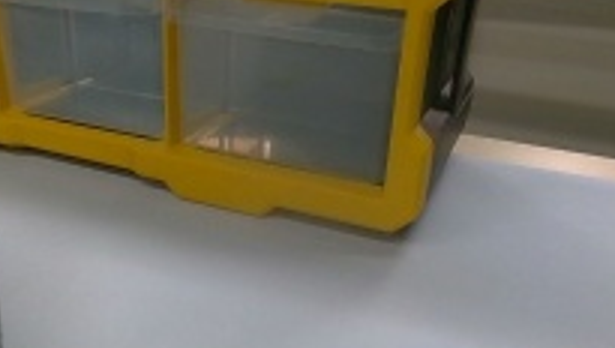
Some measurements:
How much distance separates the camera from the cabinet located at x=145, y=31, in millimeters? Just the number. 334
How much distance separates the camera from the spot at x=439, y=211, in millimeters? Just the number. 347
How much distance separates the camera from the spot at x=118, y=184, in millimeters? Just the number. 354
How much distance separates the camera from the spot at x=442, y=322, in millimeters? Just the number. 256
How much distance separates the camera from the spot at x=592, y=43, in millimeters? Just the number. 1366
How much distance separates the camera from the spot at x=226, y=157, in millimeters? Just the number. 336
